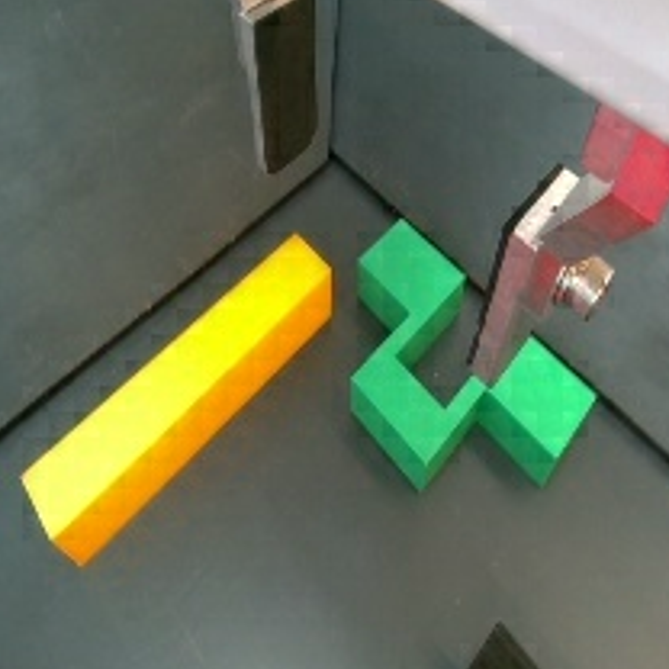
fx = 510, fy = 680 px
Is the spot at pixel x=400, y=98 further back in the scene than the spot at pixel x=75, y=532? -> Yep
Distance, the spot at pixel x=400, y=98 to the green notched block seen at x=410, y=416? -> 18.4 centimetres
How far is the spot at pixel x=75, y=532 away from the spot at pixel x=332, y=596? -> 14.1 centimetres
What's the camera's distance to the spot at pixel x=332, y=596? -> 27.9 centimetres
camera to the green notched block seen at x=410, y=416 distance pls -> 29.5 centimetres
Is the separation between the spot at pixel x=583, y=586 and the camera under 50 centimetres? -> Yep
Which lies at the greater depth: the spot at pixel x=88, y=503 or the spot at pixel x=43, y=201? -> The spot at pixel x=43, y=201
